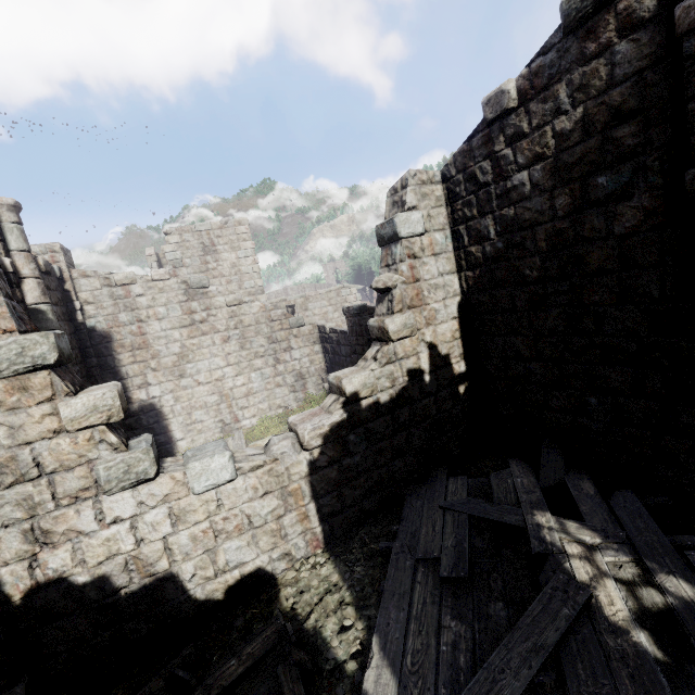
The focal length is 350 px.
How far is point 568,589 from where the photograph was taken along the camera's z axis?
393 centimetres

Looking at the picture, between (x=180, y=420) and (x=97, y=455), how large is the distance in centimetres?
945

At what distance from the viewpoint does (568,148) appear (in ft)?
16.9

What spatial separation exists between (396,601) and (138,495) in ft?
12.7

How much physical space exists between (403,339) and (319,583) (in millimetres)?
4472

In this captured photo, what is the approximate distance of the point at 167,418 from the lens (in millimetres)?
13398

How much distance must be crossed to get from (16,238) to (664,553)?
41.8 ft

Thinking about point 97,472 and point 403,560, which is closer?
point 97,472

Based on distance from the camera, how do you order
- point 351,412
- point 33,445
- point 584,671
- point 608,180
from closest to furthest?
point 584,671 → point 33,445 → point 608,180 → point 351,412

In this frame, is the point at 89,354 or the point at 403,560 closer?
the point at 403,560

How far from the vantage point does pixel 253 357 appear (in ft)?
48.5

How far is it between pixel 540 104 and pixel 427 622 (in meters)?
7.41

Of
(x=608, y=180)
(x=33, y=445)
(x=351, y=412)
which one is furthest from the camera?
(x=351, y=412)

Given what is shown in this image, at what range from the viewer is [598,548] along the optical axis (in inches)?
177

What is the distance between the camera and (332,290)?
2169cm

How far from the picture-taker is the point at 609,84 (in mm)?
4539

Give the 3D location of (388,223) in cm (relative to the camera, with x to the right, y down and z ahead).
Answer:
(83, -254, 709)

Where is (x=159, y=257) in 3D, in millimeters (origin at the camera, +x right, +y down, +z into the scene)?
(-12165, -5785, 22438)

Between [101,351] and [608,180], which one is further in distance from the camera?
[101,351]

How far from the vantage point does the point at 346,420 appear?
640 cm

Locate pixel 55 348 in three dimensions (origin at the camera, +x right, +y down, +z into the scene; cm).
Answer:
(-383, 1, 457)

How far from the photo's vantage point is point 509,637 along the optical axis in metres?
3.66

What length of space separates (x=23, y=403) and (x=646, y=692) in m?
7.28
